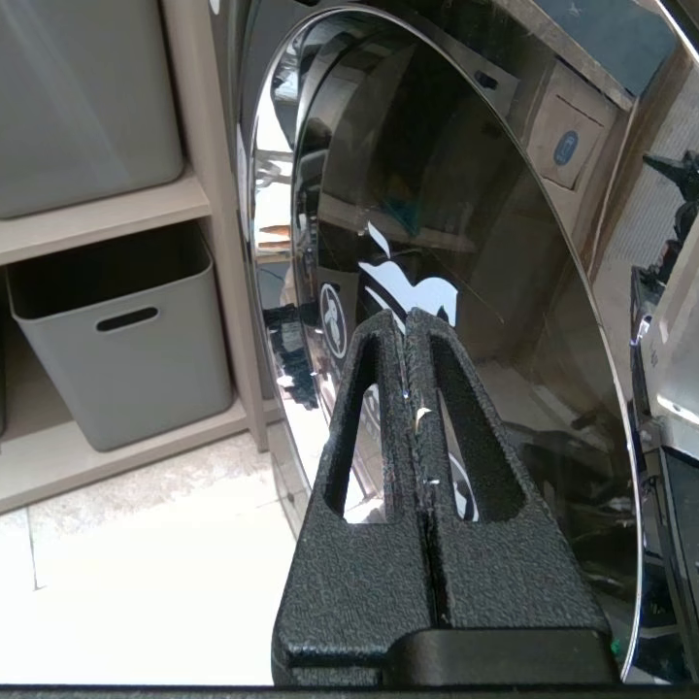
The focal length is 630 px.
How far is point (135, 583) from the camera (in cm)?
87.7
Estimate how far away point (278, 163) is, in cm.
43.7
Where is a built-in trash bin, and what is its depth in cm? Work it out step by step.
Location: (112, 326)
Edges: (41, 362), (219, 318)
Span in the image = √((219 - 41)² + (362 - 318)²) = 183 px
Real span ≈ 23.6 cm
Distance = focal length × real span / span in the image = 630 × 23.6 / 183 = 81.2 cm
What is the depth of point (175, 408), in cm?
96.9
